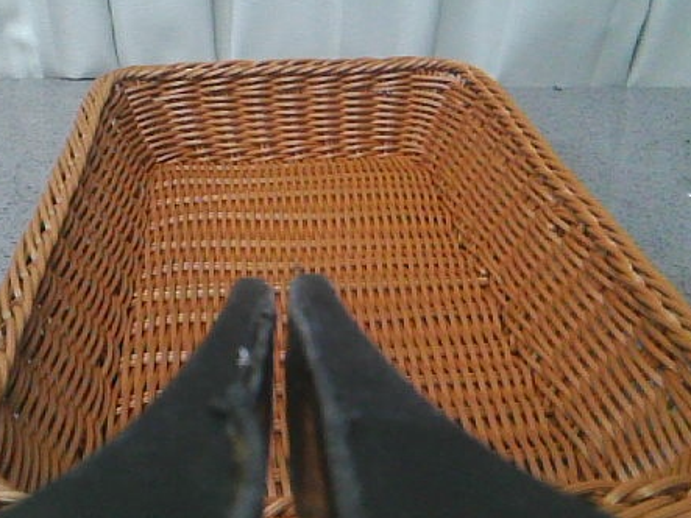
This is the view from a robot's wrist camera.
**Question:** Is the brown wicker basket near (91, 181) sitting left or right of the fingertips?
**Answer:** Left!

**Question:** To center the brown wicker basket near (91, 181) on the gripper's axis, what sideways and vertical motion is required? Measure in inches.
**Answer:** Move the gripper 3 inches to the left and 3 inches down.

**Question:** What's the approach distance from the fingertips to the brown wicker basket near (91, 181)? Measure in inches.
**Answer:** Roughly 10 inches ahead of the tips.

